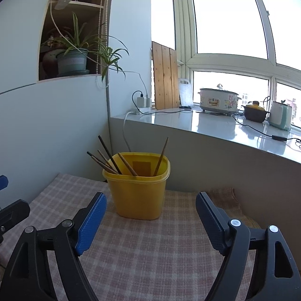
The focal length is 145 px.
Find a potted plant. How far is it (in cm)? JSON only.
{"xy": [73, 62], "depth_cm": 42.0}
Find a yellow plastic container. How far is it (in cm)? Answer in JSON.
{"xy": [138, 196], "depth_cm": 29.6}
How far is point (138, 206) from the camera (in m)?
0.31
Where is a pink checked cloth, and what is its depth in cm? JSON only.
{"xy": [154, 248], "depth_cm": 26.0}
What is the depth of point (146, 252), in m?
0.25
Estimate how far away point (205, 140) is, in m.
0.38
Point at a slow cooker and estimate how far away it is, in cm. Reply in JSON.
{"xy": [218, 99], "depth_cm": 71.1}
